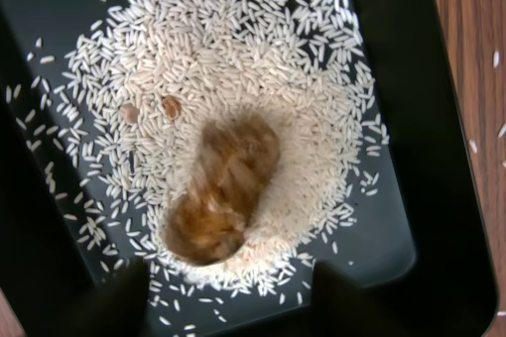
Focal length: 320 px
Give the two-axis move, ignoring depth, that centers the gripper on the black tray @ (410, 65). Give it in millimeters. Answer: 72mm right and 50mm up
